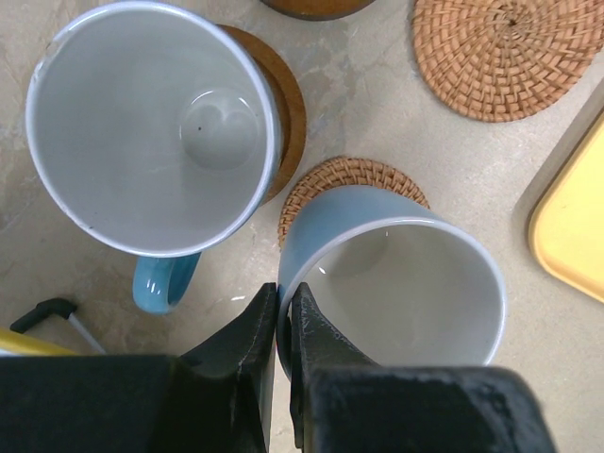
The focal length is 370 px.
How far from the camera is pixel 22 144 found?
231 millimetres

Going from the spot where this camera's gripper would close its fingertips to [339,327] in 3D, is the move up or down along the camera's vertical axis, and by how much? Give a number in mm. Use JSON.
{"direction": "down", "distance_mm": 27}

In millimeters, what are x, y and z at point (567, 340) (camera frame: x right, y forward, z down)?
(186, 259, 79)

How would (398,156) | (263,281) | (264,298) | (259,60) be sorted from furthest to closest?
(263,281) → (398,156) → (259,60) → (264,298)

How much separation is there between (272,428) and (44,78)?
27.3 cm

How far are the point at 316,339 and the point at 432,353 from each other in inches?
3.56

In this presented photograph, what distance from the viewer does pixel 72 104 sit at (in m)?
0.127

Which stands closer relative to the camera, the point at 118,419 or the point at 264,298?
the point at 118,419

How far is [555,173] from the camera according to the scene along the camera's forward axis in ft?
0.748

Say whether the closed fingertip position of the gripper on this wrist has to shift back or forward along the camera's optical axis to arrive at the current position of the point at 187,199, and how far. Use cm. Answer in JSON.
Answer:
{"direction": "forward", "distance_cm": 2.4}

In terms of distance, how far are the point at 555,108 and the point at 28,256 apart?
35.6 cm

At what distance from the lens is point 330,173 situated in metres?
0.227

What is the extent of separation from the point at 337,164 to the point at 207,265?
11.1 centimetres

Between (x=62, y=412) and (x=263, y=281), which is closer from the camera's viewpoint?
(x=62, y=412)

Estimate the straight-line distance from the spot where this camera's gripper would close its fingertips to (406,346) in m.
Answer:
0.066

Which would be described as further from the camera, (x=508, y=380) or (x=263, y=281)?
(x=263, y=281)

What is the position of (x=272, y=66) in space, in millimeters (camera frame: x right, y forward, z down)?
(-19, 206, -92)

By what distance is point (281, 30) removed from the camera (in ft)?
0.690

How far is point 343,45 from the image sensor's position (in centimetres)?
21.2

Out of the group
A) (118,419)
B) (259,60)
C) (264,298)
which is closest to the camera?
(118,419)

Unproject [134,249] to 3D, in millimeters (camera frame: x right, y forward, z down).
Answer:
(-61, 129, 7)

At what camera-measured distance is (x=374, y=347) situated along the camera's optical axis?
7.00 inches

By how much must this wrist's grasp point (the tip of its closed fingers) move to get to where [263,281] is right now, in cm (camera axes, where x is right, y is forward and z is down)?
(-2.1, 10.4, 1.1)

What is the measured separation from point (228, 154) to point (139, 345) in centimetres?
16.1

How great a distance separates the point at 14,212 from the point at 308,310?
0.788 ft

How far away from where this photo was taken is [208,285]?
0.834ft

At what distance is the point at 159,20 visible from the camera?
11.3 cm
